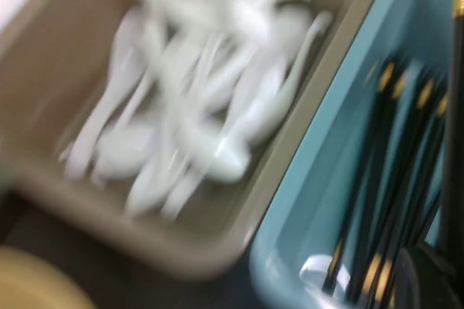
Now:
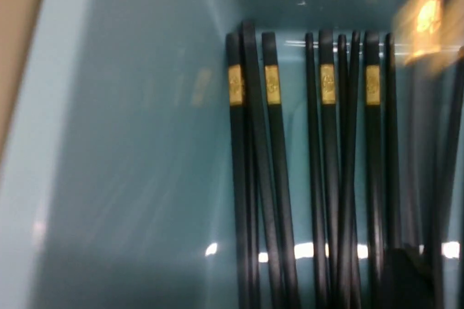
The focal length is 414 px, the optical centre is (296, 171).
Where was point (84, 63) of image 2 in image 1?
[361, 62]
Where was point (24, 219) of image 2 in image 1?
[335, 99]
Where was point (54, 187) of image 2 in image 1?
[345, 94]
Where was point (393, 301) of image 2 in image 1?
on the gripper
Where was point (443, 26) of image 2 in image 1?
out of view
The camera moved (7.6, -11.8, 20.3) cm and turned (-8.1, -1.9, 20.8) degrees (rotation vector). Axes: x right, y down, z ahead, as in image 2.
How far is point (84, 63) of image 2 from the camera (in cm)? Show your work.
Match in image 1: (361, 62)
Lens distortion: small
With the camera's turn undone = (361, 62) rotated by (8.1, 1.9, -20.8) degrees = (322, -23)
Parallax in x = 322 − 84 = 238 px
Pixels from centre = 322 − 296 = 26 px
Depth = (focal length × move right − pixels from centre × move ahead) / parallax = (414 × 7.6 − 26 × 20.3) / 238 = (3146.4 − 527.8) / 238 = 2618.6 / 238 = 11.0 cm
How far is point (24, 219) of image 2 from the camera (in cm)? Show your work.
Match in image 1: (335, 99)
Lens distortion: small
With the camera's turn undone = (335, 99) rotated by (8.1, 1.9, -20.8) degrees = (310, 26)
Parallax in x = 310 − 24 = 286 px
Pixels from centre = 310 − 296 = 14 px
Depth = (focal length × move right − pixels from centre × move ahead) / parallax = (414 × 7.6 − 14 × 20.3) / 286 = (3146.4 − 284.2) / 286 = 2862.2 / 286 = 10.0 cm
